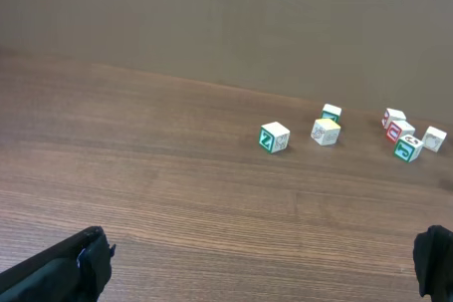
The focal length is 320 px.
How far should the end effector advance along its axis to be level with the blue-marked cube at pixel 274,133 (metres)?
Approximately 0.326 metres.

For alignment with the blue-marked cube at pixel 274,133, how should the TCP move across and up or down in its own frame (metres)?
Right by 0.010 metres, down by 0.128 metres.

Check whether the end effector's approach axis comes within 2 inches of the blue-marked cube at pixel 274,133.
No

